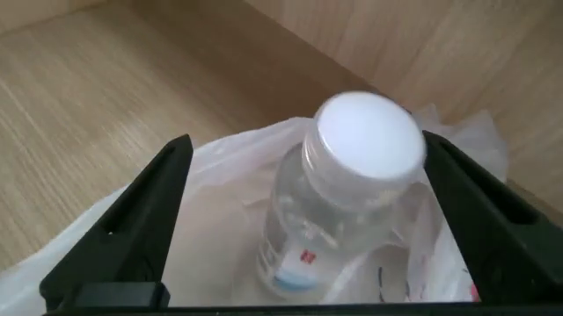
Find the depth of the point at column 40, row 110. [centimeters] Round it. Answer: Its depth is about 27 cm.
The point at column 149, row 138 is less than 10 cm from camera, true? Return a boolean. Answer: false
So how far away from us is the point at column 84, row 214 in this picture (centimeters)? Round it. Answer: 22 cm, roughly.
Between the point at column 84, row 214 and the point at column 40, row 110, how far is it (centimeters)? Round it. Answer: ~13 cm
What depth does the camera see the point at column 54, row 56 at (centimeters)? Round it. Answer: The point at column 54, row 56 sits about 31 cm away.
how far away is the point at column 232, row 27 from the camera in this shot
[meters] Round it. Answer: 0.38 m.
